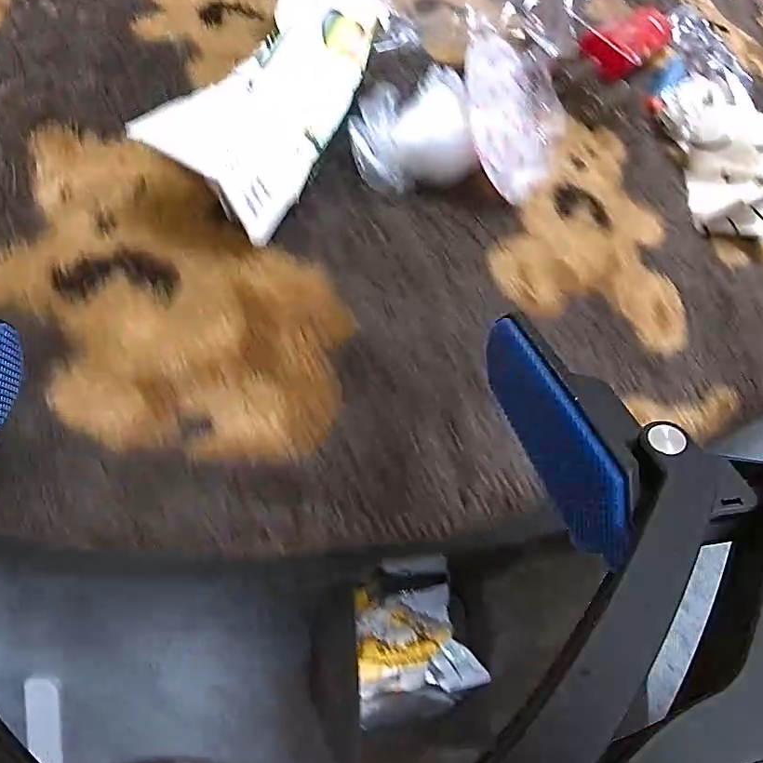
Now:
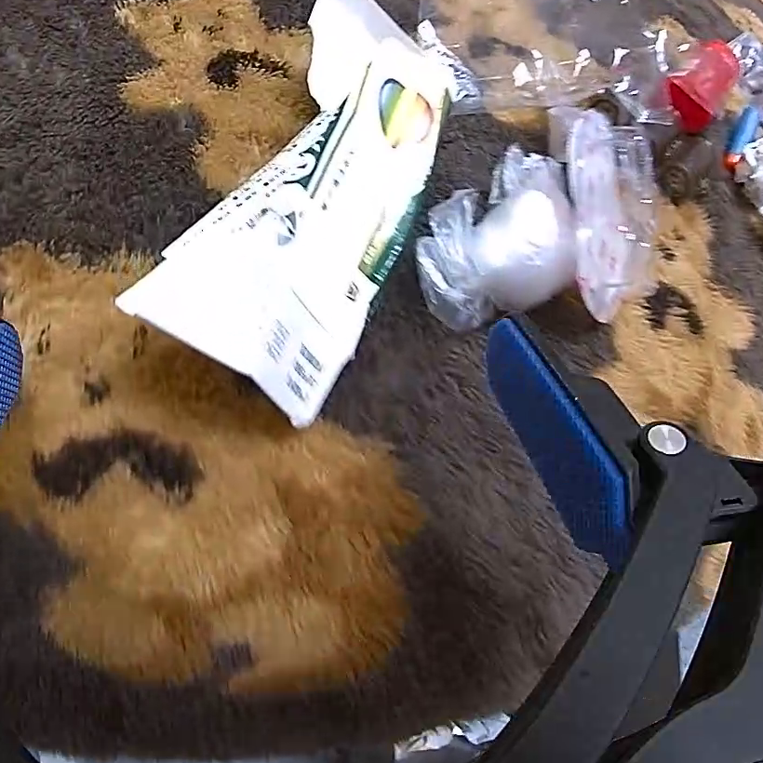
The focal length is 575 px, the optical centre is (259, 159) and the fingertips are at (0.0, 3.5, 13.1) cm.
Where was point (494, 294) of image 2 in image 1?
[413, 168]
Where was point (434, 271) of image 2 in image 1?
[363, 145]
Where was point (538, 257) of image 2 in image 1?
[448, 142]
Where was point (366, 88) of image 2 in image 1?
[313, 15]
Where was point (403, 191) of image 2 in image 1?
[340, 87]
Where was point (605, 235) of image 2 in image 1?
[507, 132]
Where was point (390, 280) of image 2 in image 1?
[329, 150]
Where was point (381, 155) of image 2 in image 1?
[323, 60]
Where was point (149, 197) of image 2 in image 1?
[151, 96]
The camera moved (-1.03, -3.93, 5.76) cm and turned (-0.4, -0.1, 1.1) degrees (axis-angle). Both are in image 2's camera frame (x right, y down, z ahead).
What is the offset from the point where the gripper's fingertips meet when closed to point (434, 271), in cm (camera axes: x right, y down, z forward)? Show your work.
Same point in image 1: (363, 145)
Lens distortion: small
With the camera's turn undone = (363, 145) rotated by (0.4, 0.1, -1.1) degrees = (364, 139)
Shift in y = 139 − 271 = -132 px
Pixels from centre = 139 − 159 = -20 px
Depth = (focal length × move down − pixels from centre × move ahead) / shift = (575 × (-3.93) − (-20) × 5.76) / (-132) = (-2259.75 − (-115.2)) / (-132) = -2144.55 / (-132) = 16.2 cm
Right of the camera ≈ 5.2 cm
Down from the camera ≈ 3.3 cm
From the fingertips = (right, down, depth) − fingertips = (5.2, 3.3, 16.2) − (0.0, 3.5, 13.1) = (5.2, -0.2, 3.1) cm
Between the fingers? no
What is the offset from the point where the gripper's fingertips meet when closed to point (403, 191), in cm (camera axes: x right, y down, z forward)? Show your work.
Same point in image 1: (340, 87)
Lens distortion: small
With the camera's turn undone = (340, 87) rotated by (0.4, 0.1, -1.1) degrees = (340, 81)
Shift in y = 81 − 191 = -110 px
Pixels from centre = 81 − 159 = -78 px
Depth = (focal length × move down − pixels from centre × move ahead) / shift = (575 × (-3.93) − (-78) × 5.76) / (-110) = (-2259.75 − (-449.28)) / (-110) = -1810.47 / (-110) = 16.5 cm
Right of the camera = (x − centre x) × depth / focal length = (403 − 259) × 16.5 / 575 = 4.1 cm
Down from the camera = (y − centre y) × depth / focal length = (191 − 159) × 16.5 / 575 = 0.9 cm
From the fingertips = (right, down, depth) − fingertips = (4.1, 0.9, 16.5) − (0.0, 3.5, 13.1) = (4.1, -2.6, 3.4) cm
Between the fingers? no
